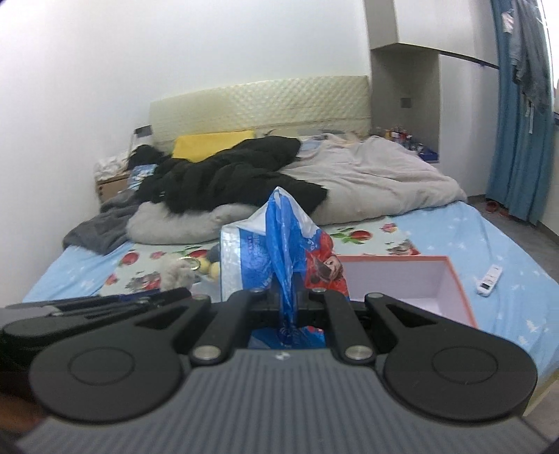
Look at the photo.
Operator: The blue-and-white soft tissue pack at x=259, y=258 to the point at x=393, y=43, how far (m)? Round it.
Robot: 1.9 meters
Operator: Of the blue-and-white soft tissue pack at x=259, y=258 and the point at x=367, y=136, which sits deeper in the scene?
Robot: The point at x=367, y=136
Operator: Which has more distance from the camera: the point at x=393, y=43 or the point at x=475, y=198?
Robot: The point at x=475, y=198
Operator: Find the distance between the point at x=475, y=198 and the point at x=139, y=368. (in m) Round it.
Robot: 2.7 meters
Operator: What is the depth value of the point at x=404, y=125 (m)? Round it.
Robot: 2.0 meters
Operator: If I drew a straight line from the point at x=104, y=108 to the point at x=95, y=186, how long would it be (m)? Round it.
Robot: 0.7 meters
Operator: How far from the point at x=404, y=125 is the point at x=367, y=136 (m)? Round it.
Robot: 0.4 meters
